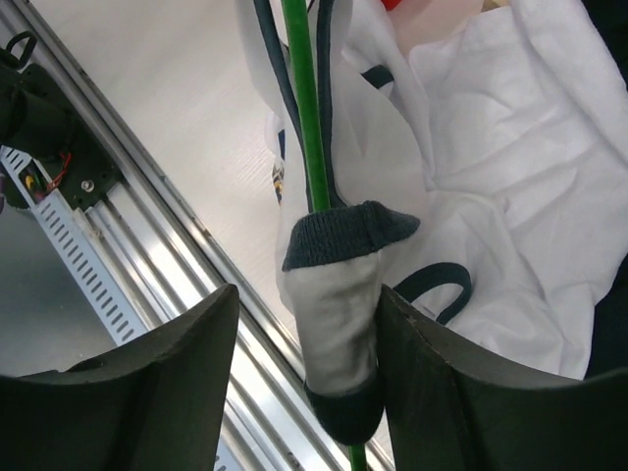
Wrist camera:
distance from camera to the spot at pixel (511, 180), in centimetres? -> 25.8 cm
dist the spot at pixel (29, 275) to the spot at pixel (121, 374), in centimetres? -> 48.7 cm
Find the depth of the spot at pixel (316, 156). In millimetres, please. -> 120 mm
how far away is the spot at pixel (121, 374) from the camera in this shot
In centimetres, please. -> 6.5 cm
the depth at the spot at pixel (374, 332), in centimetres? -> 12.8 cm
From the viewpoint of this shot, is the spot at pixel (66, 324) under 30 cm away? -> no
